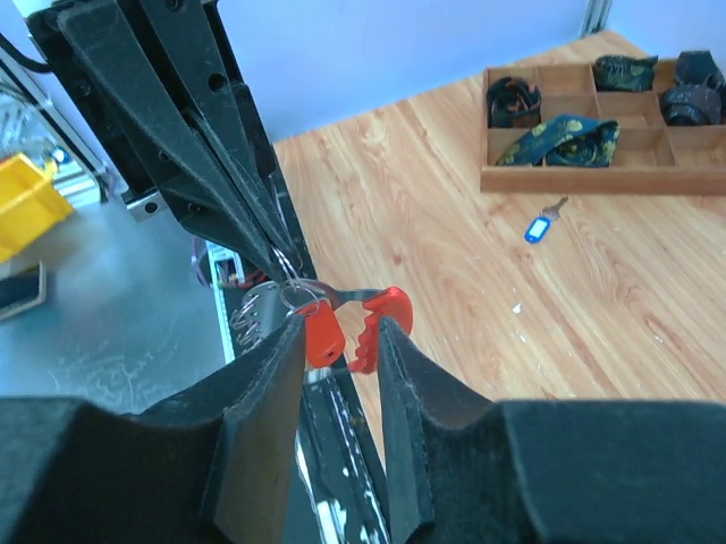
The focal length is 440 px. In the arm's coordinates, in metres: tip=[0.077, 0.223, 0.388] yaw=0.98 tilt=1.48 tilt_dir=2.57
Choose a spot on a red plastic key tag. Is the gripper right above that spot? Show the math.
Red plastic key tag: at (323, 333)
Going straight down, the gripper lands at: (404, 497)
Offset right in the picture ≈ -0.015 m
Offset up in the picture ≈ 0.019 m
Picture right, in the arm's axes = (cos(yaw), sin(yaw)) = (cos(0.98), sin(0.98)) = (0.557, 0.830)
Picture up, in the arm's axes = (-sin(yaw), cos(yaw)) = (-0.830, 0.557)
Move = offset right × picture right + offset up × picture up = -0.015 × (0.557, 0.830) + 0.019 × (-0.830, 0.557) = (-0.024, -0.002) m
Goal = tip + move = (0.077, 0.223) + (-0.024, -0.002) = (0.053, 0.221) m
Distance to move = √((-0.024)² + (-0.002)²) = 0.024 m
Lined up (within 0.02 m)? 0.024 ≥ 0.02, so no
